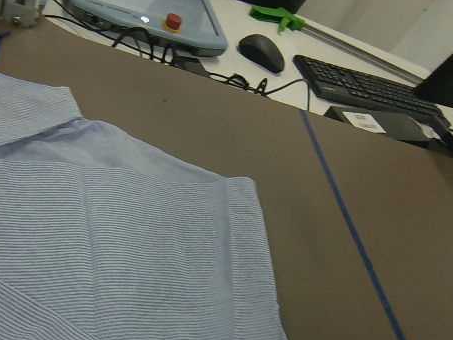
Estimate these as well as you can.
> I'd like the distance from the camera to the mouse at (257, 48). Tell me briefly.
The z-distance from the camera to the mouse at (257, 48) is 93.5 cm.
> How long is the mouse at (257, 48) in reality? Tell me briefly.
Tip to tip, the mouse at (257, 48) measures about 10.0 cm.
